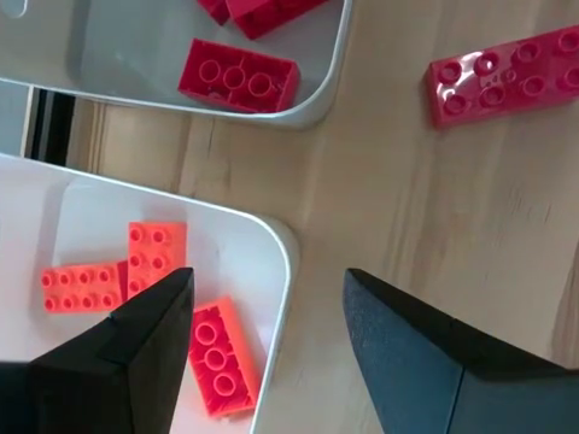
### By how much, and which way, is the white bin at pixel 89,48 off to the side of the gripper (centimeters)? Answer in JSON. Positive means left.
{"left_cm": 11.3}

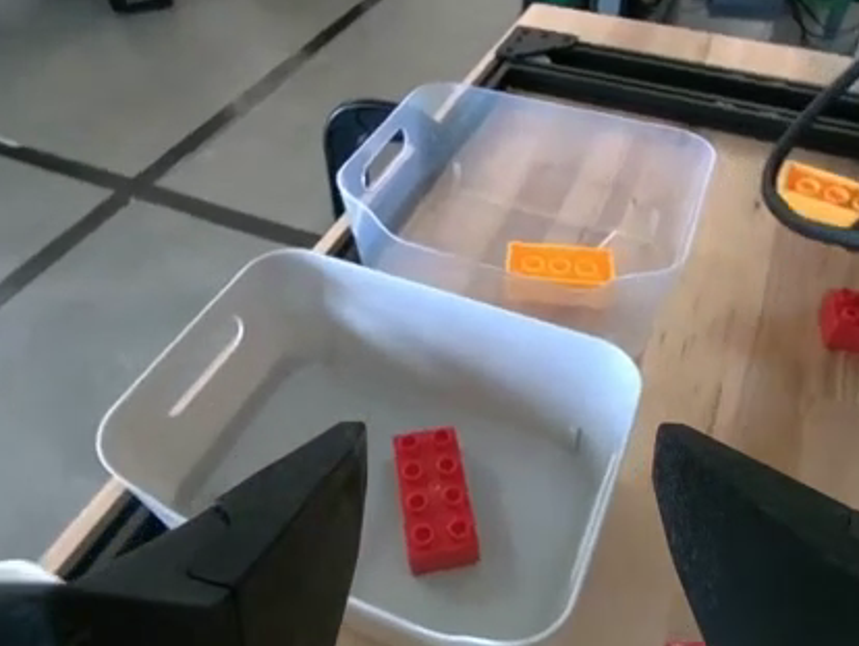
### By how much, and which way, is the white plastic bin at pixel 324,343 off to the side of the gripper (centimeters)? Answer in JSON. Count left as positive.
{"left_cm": 8.5}

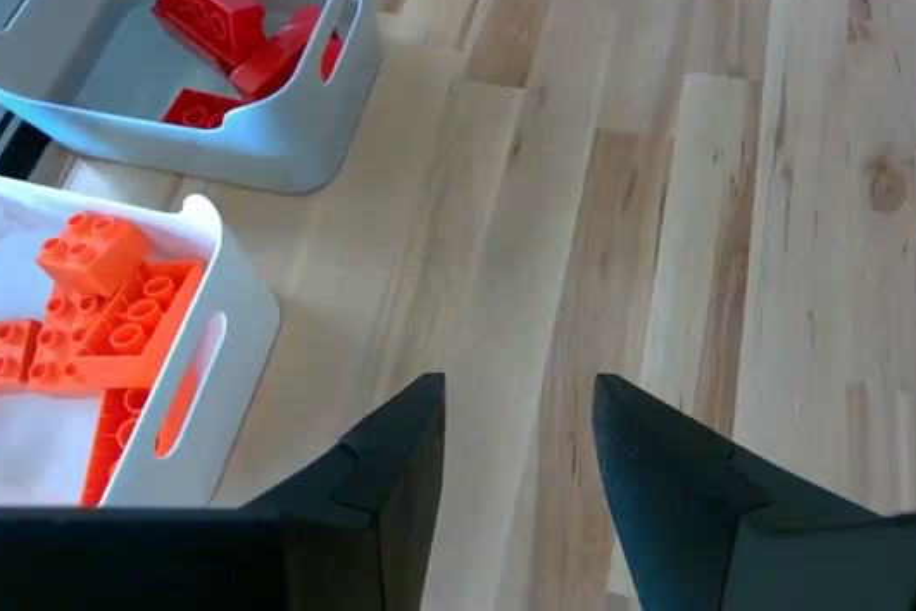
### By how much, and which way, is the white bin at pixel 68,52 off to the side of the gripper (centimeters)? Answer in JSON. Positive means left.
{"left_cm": 25.3}

